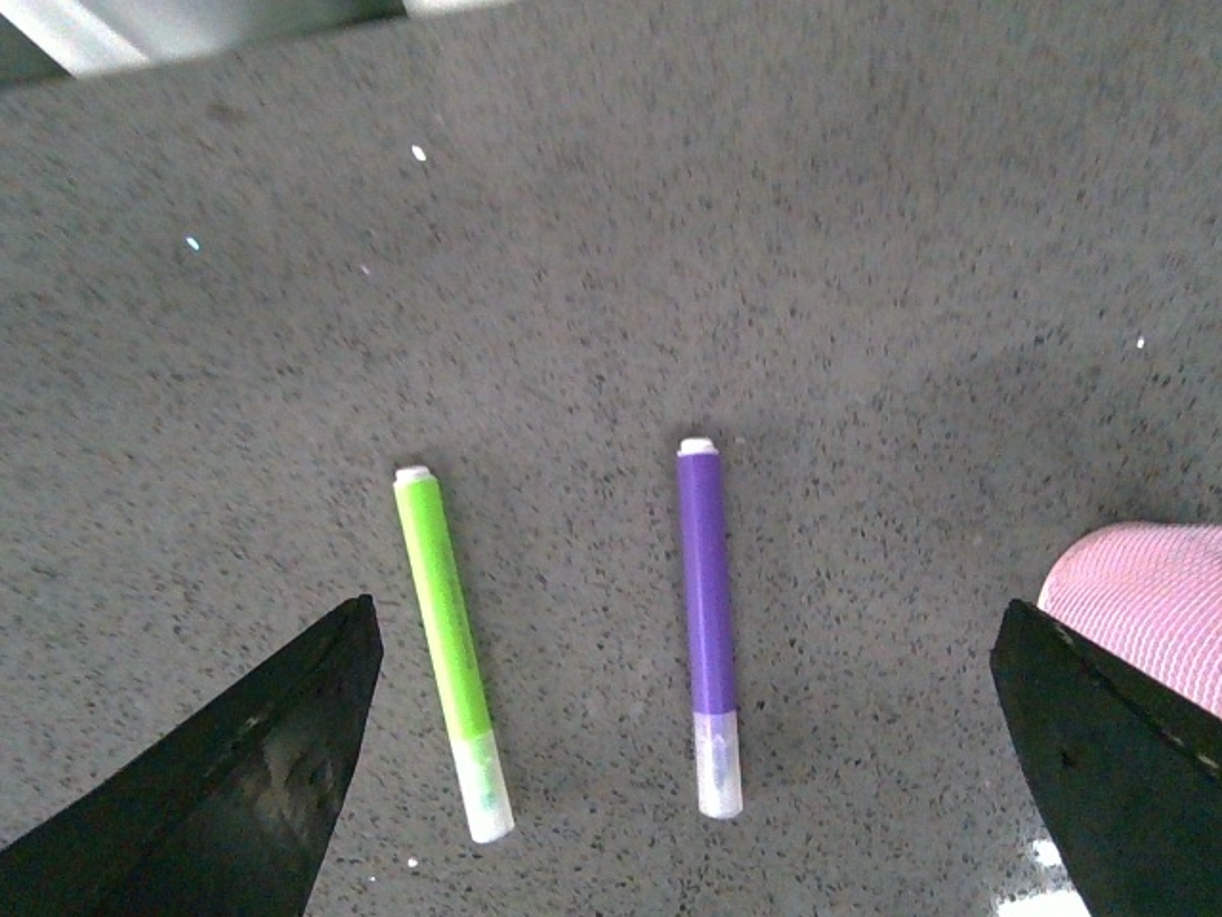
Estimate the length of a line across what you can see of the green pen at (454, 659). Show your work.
Actual span ~ 13.3 cm
Opposite edges: (412, 469), (494, 840)
Span in the image = sqrt((494 - 412)**2 + (840 - 469)**2) = 380 px
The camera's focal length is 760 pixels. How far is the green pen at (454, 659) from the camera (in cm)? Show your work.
Distance from the camera = focal length * actual span / span in the image = 760 * 13.3 / 380 = 26.6 cm
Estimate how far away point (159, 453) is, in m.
0.287
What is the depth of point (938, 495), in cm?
28.4
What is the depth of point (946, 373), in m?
0.290
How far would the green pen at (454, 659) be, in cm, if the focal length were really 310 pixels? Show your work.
Distance from the camera = focal length * actual span / span in the image = 310 * 13.3 / 380 = 10.8 cm
